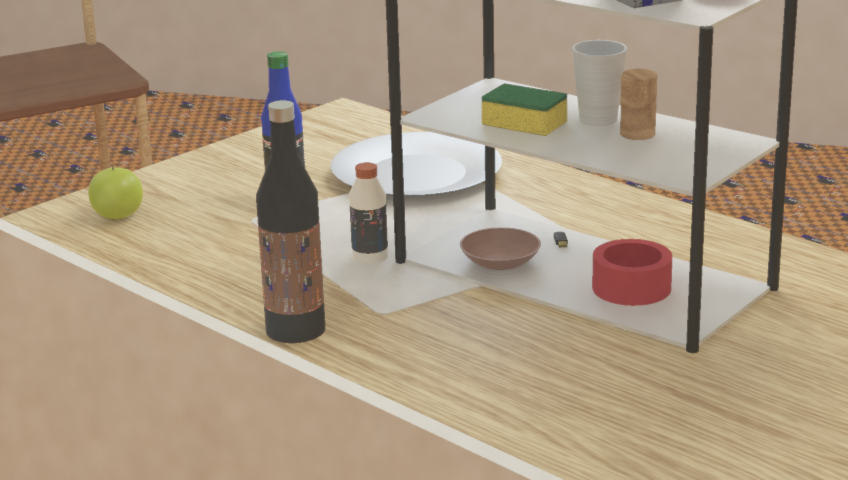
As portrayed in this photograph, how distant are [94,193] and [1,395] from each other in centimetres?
32.5

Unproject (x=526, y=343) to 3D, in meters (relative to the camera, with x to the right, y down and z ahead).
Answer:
(0.127, 0.128, 2.059)

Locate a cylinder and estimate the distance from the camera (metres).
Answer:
(638,104), 2.086 metres

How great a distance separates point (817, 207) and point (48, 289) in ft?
9.00

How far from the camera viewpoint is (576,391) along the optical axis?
194.6cm

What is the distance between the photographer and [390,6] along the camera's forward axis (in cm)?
213.0

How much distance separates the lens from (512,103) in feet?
7.00

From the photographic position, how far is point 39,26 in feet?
17.85

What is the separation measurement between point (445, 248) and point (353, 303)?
193 millimetres

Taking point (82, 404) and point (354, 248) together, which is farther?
point (354, 248)

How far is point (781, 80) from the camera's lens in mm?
2055

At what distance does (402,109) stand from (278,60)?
279.2cm

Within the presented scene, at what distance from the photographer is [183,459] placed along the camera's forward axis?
200.1 cm

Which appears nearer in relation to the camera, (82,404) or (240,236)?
(82,404)

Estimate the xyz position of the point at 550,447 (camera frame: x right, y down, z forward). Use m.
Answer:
(0.139, 0.228, 1.834)

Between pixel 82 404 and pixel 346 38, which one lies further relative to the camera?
pixel 346 38

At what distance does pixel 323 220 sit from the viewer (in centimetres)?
242.1

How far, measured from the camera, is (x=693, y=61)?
4.82 metres

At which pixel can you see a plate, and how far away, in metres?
(421, 162), 2.610 metres
